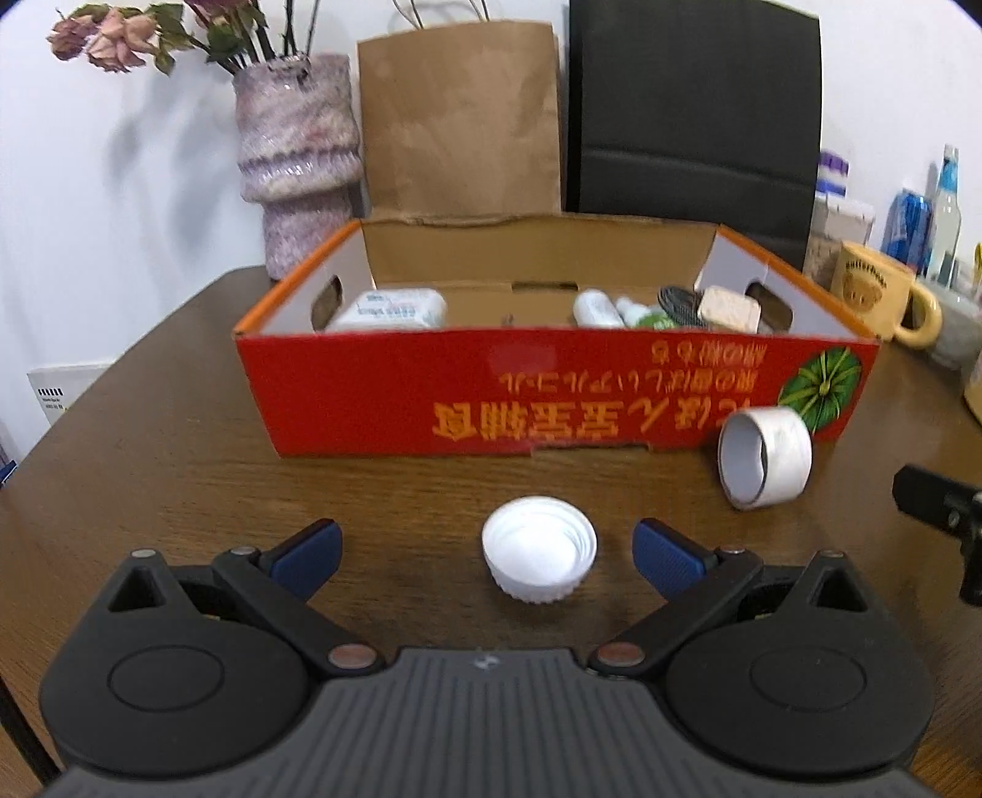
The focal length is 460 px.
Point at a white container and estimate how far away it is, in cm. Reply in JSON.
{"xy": [540, 544], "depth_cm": 16.0}
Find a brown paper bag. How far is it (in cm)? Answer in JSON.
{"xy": [458, 104], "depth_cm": 38.2}
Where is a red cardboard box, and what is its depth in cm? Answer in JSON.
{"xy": [509, 378], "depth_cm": 19.2}
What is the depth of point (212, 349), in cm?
33.2
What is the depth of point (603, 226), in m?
0.368
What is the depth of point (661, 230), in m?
0.367
